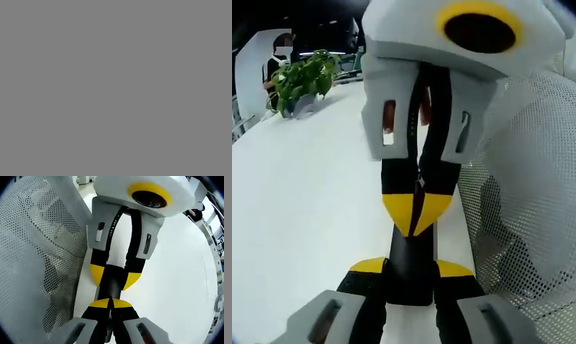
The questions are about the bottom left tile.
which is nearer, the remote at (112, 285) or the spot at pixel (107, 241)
the spot at pixel (107, 241)
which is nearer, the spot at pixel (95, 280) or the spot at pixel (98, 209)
the spot at pixel (98, 209)
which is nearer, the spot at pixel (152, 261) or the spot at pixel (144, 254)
the spot at pixel (144, 254)
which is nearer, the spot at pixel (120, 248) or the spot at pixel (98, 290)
the spot at pixel (98, 290)
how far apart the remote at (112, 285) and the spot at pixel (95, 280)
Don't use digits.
one inch
